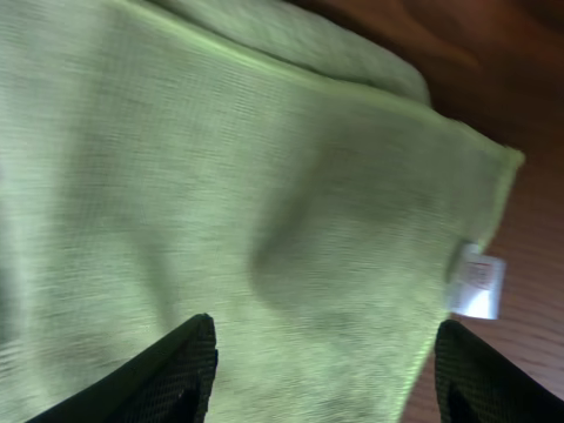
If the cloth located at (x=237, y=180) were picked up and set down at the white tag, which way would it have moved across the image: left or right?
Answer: right
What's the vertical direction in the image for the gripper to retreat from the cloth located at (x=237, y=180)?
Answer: down
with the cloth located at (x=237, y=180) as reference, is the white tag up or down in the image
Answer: down
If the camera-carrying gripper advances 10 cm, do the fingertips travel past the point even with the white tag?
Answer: yes
